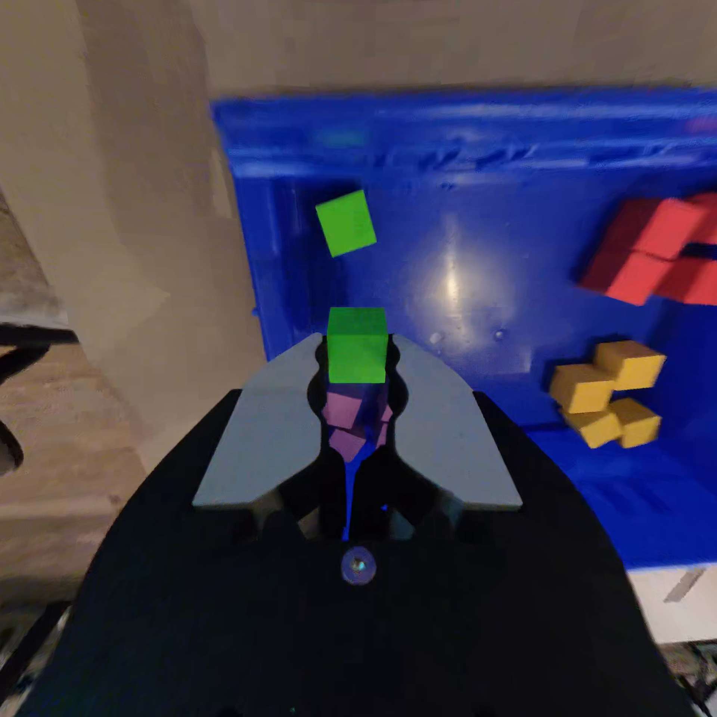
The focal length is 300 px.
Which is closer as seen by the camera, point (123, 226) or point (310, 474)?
point (310, 474)

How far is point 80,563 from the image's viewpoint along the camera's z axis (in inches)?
56.87

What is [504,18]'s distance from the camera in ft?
0.46

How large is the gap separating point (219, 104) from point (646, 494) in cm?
30.5

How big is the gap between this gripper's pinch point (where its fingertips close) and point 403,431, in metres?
0.07

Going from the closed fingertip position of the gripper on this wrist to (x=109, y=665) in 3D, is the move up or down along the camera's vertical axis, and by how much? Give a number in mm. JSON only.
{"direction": "down", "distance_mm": 49}

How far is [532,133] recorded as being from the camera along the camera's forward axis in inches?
3.44

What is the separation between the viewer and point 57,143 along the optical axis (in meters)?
0.15

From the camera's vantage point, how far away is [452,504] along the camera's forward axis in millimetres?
64

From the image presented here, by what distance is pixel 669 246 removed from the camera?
0.538 ft

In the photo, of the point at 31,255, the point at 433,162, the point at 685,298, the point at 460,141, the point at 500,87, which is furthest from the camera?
the point at 31,255

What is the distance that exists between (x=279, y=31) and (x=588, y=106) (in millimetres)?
144

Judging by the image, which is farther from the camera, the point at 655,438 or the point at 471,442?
the point at 655,438

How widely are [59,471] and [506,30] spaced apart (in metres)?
1.73

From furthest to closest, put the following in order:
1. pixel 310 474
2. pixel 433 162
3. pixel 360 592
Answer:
1. pixel 433 162
2. pixel 310 474
3. pixel 360 592

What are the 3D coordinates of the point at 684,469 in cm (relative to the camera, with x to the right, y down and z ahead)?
(23.5, 8.0, 21.7)

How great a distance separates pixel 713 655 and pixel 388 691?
13.800ft

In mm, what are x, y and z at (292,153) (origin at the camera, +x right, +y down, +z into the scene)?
(-21, -67, 98)

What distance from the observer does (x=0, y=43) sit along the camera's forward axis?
0.443 feet

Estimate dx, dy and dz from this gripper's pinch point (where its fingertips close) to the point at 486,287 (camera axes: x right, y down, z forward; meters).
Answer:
(0.083, -0.038, 0.051)

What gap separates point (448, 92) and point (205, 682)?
219 mm

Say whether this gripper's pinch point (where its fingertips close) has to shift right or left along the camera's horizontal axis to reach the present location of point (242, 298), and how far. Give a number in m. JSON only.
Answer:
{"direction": "left", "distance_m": 0.074}

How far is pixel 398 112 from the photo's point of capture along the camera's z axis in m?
0.07

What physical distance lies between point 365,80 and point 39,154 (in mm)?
170

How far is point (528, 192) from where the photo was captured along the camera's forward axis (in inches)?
6.76

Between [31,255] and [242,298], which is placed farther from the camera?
[31,255]

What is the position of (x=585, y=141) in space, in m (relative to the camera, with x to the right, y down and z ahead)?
(0.072, -0.069, 0.095)
